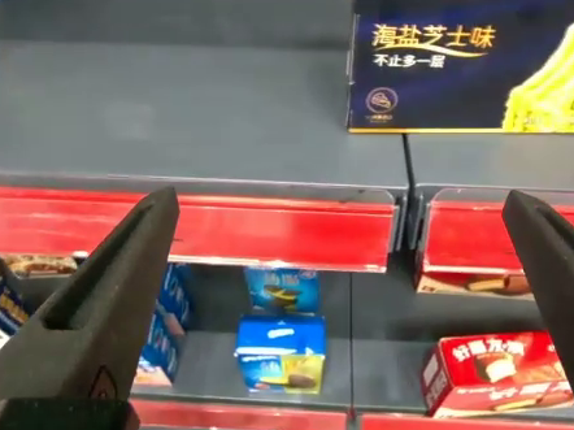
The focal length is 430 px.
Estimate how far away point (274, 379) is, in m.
0.497
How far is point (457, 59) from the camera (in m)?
0.214
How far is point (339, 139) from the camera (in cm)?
24.7
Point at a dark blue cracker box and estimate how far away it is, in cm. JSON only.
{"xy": [282, 341], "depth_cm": 45.2}
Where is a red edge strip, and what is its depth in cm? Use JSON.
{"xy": [259, 418], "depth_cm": 53.6}
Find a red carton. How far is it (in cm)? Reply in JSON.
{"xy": [492, 373], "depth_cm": 45.2}
